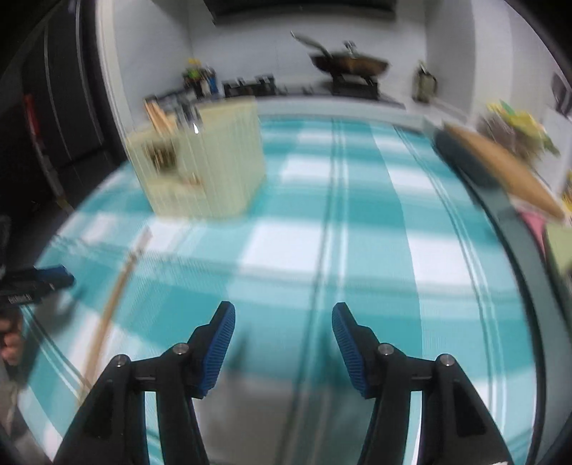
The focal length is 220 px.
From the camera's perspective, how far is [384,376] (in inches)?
2.40

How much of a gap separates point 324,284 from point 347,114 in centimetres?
53.8

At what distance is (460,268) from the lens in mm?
186

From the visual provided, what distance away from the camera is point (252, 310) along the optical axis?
18.4 cm

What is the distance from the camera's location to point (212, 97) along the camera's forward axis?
2.824ft

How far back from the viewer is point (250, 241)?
9.50 inches

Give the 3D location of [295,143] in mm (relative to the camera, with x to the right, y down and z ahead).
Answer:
(27, -219, 427)

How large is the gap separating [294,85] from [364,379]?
1233mm

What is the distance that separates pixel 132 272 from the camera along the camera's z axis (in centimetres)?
22.1

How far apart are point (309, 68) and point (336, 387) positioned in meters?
1.237

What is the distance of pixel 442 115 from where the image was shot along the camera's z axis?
52.7 cm

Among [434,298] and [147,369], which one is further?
[434,298]

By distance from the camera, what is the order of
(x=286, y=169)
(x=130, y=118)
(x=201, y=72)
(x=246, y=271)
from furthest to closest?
(x=201, y=72) > (x=130, y=118) > (x=286, y=169) > (x=246, y=271)

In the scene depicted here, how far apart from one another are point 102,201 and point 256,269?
428mm

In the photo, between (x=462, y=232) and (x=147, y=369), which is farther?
(x=462, y=232)

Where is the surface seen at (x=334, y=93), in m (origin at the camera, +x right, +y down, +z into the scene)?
(0.187, -0.549, 0.632)

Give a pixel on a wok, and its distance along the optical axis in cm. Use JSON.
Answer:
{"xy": [352, 64], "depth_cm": 52.6}

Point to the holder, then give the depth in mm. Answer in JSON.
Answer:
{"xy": [214, 157], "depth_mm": 197}

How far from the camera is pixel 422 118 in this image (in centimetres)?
45.6
